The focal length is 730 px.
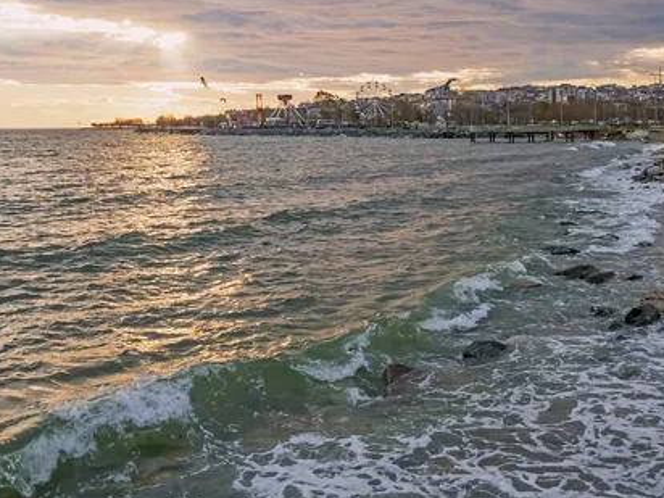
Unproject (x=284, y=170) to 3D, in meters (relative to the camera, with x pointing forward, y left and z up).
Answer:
(63.03, 4.01, 6.74)

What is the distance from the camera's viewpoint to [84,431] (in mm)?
8597

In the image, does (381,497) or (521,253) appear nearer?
(381,497)

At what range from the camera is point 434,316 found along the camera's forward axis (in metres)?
13.3

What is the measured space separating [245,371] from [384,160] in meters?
68.1

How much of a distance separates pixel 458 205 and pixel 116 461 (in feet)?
87.5

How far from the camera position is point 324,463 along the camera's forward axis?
302 inches

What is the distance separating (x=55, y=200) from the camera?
36.1 metres

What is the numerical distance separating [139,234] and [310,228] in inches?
227

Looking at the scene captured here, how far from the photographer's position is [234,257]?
20.8 metres

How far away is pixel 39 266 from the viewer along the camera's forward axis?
1927cm

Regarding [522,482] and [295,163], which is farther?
[295,163]

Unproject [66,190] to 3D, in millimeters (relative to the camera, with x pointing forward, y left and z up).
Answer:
(41605, 14500, 3204)

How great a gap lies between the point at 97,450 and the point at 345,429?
2744mm

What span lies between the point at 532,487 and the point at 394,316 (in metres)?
6.52

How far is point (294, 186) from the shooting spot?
45.8 meters

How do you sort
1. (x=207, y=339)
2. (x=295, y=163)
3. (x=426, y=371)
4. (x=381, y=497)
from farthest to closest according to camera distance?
1. (x=295, y=163)
2. (x=207, y=339)
3. (x=426, y=371)
4. (x=381, y=497)

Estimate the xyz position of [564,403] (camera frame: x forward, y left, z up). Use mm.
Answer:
(8900, -2871, -1911)

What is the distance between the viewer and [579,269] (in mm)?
16222

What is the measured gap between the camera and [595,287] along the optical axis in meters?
15.0

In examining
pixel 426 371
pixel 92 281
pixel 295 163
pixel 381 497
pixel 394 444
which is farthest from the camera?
pixel 295 163

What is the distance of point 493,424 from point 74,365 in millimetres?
6309

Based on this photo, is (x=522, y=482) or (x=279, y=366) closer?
(x=522, y=482)
